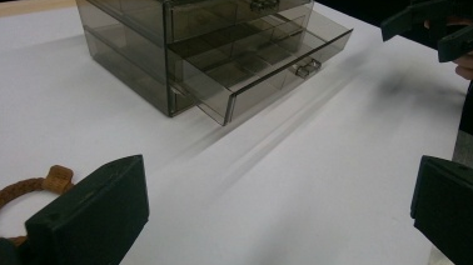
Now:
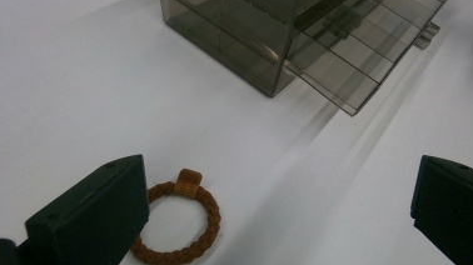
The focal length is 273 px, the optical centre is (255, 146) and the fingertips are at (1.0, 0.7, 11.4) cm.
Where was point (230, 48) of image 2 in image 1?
[143, 79]
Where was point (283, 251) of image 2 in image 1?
[139, 245]
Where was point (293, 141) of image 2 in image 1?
[181, 153]
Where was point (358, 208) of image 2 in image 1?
[228, 211]
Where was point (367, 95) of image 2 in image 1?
[227, 103]
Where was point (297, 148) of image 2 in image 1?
[183, 158]
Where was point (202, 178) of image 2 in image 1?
[73, 174]
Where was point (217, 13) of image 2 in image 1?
[134, 53]
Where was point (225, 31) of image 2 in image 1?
[139, 66]
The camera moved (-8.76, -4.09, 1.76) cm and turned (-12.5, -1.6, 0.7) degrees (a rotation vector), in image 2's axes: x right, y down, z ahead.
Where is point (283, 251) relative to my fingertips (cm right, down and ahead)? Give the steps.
In image 1: (139, 245)
Lens distortion: small
Without the rotation = (139, 245) rotated by (12.5, 1.6, -0.7) degrees = (154, 182)
Shift in x = 154 - 283 = -129 px
Pixels from centre = 154 - 255 = -101 px
Depth = (focal length * move right - pixels from centre * move ahead) / shift = (273 * (-8.76) - (-101) * 1.76) / (-129) = (-2391.48 - (-177.76)) / (-129) = -2213.72 / (-129) = 17.2 cm
Right of the camera = (x - centre x) * depth / focal length = (283 - 255) * 17.2 / 273 = 1.8 cm
Down from the camera = (y - centre y) * depth / focal length = (251 - 146) * 17.2 / 273 = 6.6 cm
From the fingertips = (right, down, depth) - fingertips = (1.8, 6.6, 17.2) - (1.0, 0.7, 11.4) = (0.8, 5.9, 5.8) cm
Between the fingers? no
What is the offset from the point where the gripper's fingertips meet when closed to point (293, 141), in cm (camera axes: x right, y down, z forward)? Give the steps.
In image 1: (181, 153)
Lens distortion: small
Without the rotation = (181, 153) rotated by (12.5, 1.6, -0.7) degrees = (188, 94)
Shift in x = 188 - 293 = -105 px
Pixels from centre = 188 - 255 = -67 px
Depth = (focal length * move right - pixels from centre * move ahead) / shift = (273 * (-8.76) - (-67) * 1.76) / (-105) = (-2391.48 - (-117.92)) / (-105) = -2273.56 / (-105) = 21.7 cm
Right of the camera = (x - centre x) * depth / focal length = (293 - 255) * 21.7 / 273 = 3.0 cm
Down from the camera = (y - centre y) * depth / focal length = (141 - 146) * 21.7 / 273 = -0.4 cm
From the fingertips = (right, down, depth) - fingertips = (3.0, -0.4, 21.7) - (1.0, 0.7, 11.4) = (2.0, -1.1, 10.3) cm
Between the fingers? no
